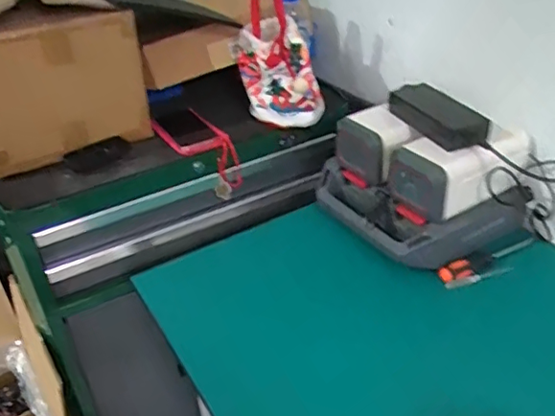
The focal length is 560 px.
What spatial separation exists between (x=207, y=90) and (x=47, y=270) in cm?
45.7

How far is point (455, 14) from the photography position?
1198 millimetres

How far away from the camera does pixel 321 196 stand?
39.72 inches

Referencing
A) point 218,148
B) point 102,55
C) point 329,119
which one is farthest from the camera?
point 329,119

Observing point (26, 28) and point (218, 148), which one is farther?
point (218, 148)

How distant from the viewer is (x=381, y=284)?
0.952 metres

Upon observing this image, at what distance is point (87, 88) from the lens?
0.954m

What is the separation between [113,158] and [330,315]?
0.471 meters

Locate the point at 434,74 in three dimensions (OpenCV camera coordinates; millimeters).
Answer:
(336, -287, 1233)

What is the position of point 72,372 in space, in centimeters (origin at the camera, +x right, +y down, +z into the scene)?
(-41.4, 33.2, 111.8)

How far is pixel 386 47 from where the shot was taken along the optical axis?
116.3 centimetres

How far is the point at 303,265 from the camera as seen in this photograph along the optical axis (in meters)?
1.029

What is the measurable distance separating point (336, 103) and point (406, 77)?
0.209m

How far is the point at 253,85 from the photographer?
41.41 inches

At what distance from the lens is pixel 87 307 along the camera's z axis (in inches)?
38.87

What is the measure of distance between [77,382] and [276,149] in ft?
2.061

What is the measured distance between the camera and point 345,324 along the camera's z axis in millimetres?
1007

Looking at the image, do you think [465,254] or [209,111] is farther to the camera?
[209,111]

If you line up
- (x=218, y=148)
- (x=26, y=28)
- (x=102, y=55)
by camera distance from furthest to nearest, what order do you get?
(x=218, y=148), (x=102, y=55), (x=26, y=28)

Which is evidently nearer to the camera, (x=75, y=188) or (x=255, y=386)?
(x=75, y=188)

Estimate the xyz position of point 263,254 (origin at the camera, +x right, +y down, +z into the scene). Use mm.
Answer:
(-26, 83, 1008)

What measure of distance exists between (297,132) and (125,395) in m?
0.662

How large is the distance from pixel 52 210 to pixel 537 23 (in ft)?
3.388
